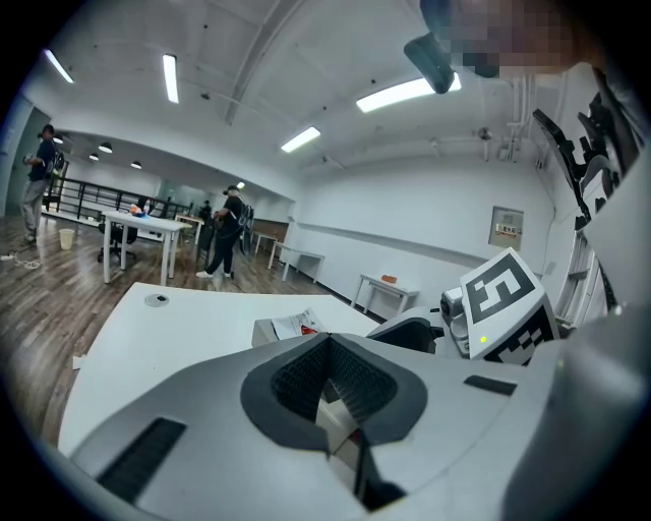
Point <468, 226> sits 1.70 meters from the camera.
The camera's distance to point <202, 199> comes out to 3.97 meters.
The distance between the lens and point <374, 231> is 2.80 meters.
Measured point to point, point <202, 199> and point <249, 166> are 2.10 meters apart.
From the lens, point <249, 166> is about 3.44 meters away.
The range from the camera to point <235, 130> is 2.85 meters.
The distance from the camera to point <218, 241> is 2.15 meters.
